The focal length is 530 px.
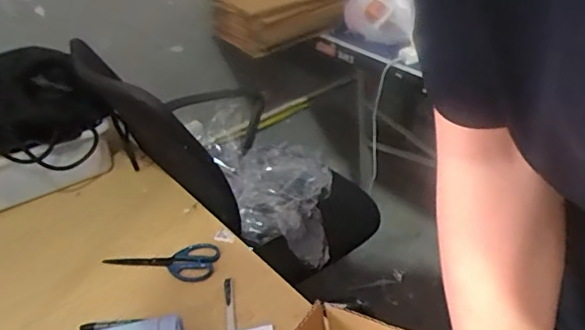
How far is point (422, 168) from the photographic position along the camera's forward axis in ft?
5.235

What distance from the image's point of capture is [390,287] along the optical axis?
5.628 feet

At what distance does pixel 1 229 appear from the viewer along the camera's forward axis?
1.051 m

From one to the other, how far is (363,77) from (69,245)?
1.150 metres

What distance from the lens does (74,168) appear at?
1024mm

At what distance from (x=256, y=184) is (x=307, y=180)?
12.5cm

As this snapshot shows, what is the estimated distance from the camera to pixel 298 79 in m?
1.811

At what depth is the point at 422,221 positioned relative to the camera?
81.68 inches

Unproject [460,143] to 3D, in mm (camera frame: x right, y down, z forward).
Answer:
(122, -15, 388)

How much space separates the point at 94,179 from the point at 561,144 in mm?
991

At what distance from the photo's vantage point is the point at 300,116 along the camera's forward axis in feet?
7.088

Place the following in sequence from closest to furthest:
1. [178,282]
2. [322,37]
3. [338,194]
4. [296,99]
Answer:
[178,282]
[338,194]
[322,37]
[296,99]

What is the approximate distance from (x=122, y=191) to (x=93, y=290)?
0.929ft

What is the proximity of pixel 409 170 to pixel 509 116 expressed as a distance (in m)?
1.268

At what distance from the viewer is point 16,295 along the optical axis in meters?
0.867

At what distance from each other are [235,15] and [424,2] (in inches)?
43.94

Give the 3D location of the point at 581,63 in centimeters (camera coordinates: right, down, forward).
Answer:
(13.0, -4.6, 24.0)

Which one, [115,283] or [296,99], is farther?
[296,99]

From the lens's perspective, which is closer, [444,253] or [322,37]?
[444,253]

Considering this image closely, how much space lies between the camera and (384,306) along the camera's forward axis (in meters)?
1.674

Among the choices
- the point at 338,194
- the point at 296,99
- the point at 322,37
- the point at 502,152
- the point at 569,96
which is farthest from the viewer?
the point at 296,99

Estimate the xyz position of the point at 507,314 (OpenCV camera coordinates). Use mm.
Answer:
(157, 109, 388)

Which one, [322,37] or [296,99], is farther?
[296,99]
